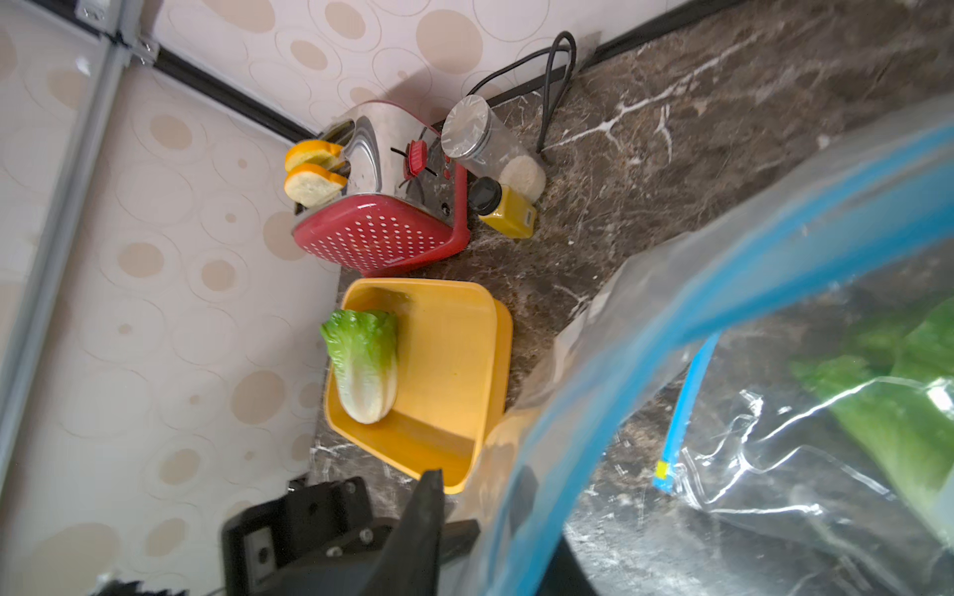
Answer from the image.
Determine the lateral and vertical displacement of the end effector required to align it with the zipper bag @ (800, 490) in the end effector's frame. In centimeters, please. right: 23.7 / down: 14.1
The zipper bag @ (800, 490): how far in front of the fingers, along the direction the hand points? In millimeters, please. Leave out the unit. 99
